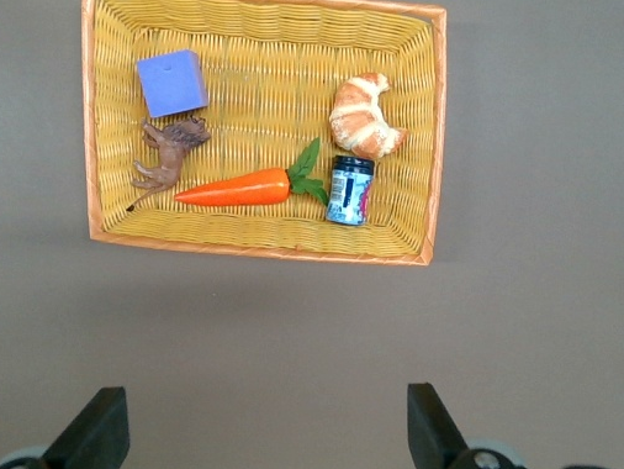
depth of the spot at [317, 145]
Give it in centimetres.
The camera is 57.3 cm from the spot at [317, 145].
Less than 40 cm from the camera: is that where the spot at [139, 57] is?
nope
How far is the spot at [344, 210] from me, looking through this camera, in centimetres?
The camera is 56.1 cm from the spot at [344, 210].
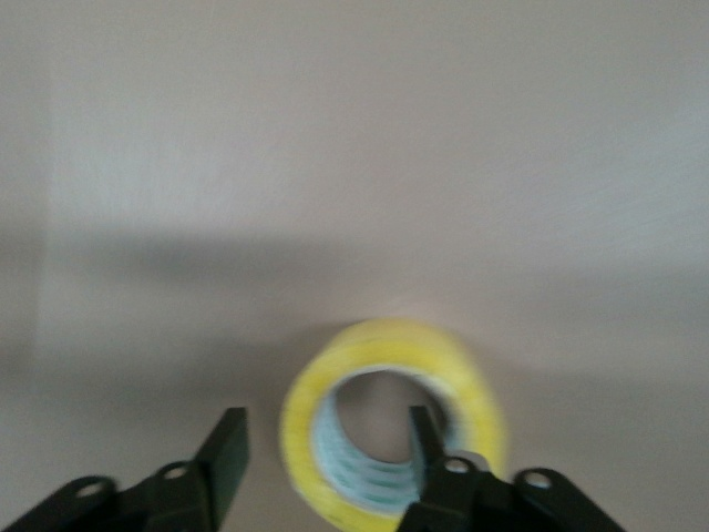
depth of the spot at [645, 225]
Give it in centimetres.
The camera is 24.0 cm from the spot at [645, 225].
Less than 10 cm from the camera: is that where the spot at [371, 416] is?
nope
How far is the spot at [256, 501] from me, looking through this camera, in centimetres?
The camera is 28.5 cm from the spot at [256, 501].
